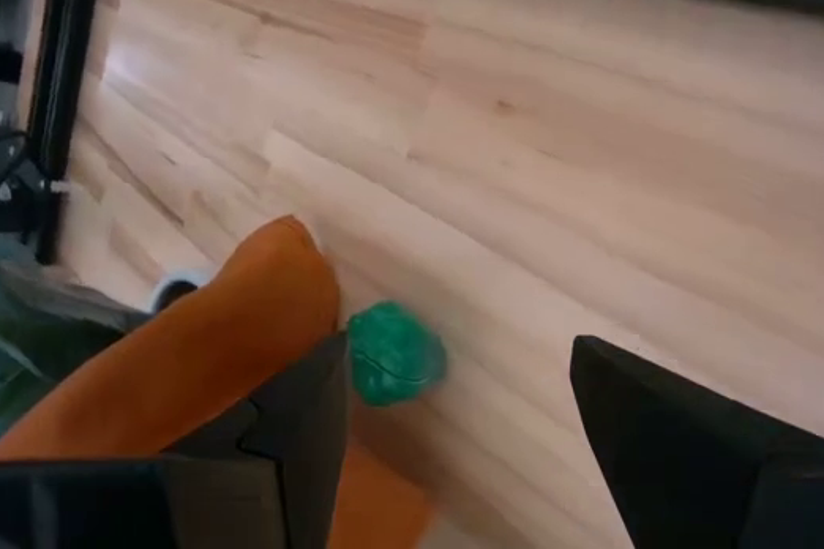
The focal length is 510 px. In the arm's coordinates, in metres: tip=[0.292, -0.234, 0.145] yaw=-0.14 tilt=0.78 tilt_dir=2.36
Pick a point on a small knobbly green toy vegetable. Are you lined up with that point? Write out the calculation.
Small knobbly green toy vegetable: at (393, 355)
Where the gripper would land if lowered vertically: (644, 333)
Error right in the picture ≈ -0.099 m
Error up in the picture ≈ -0.011 m
Picture right, in the arm's axes = (cos(yaw), sin(yaw)) = (cos(-0.14), sin(-0.14)) = (0.990, -0.140)
Picture up, in the arm's axes = (-sin(yaw), cos(yaw)) = (0.140, 0.990)
Move = error right * picture right + error up * picture up = -0.099 * (0.990, -0.140) + (-0.011) * (0.140, 0.990) = (-0.100, 0.003) m
Target = tip + move = (0.292, -0.234) + (-0.100, 0.003) = (0.192, -0.231) m
Distance to move = sqrt((-0.100)^2 + 0.003^2) = 0.100 m
Lined up (within 0.02 m)? 0.100 >= 0.02, so no
